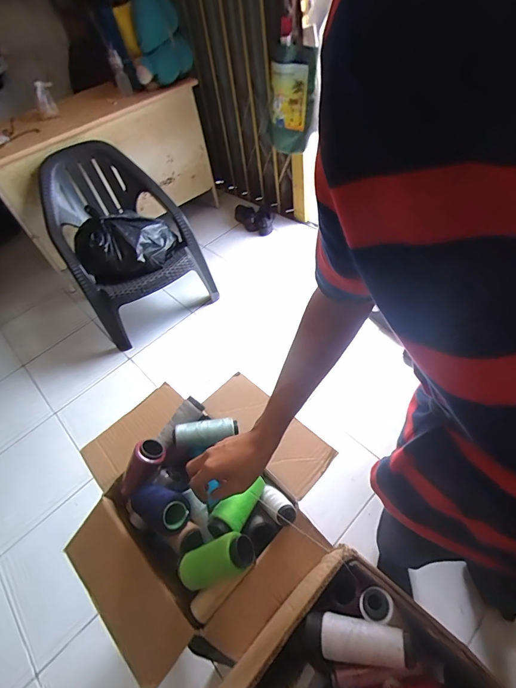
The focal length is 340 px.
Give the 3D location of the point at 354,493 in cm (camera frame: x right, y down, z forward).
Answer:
(33.3, 51.5, 119.0)

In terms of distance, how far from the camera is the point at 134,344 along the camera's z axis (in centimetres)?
168.6

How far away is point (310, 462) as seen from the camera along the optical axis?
60.3cm

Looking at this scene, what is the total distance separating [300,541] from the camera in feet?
1.815

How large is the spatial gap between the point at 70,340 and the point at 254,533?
154.4cm

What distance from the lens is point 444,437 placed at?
1.197 feet

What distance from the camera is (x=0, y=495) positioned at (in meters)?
1.277

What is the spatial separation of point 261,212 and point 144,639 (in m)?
2.113

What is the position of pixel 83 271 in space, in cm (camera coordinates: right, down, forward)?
(-74.1, -30.8, 146.2)

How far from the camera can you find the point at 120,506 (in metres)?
0.619

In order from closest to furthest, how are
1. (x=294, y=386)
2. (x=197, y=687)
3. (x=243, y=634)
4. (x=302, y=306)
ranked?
1. (x=294, y=386)
2. (x=243, y=634)
3. (x=197, y=687)
4. (x=302, y=306)

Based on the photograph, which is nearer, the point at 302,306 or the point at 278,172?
the point at 278,172

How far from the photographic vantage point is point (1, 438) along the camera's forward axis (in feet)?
4.695

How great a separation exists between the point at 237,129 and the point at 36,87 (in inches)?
41.17

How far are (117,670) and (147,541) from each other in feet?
2.312

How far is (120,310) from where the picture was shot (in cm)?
148.9

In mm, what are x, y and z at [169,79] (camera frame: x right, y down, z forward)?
(-453, -1361, 1771)

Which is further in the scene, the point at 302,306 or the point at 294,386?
the point at 302,306

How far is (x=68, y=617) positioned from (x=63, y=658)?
95mm

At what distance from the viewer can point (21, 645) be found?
1.033 metres

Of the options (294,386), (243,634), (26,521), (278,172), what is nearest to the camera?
(294,386)

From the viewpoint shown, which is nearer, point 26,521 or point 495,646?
point 495,646

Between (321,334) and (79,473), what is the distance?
1.323 meters
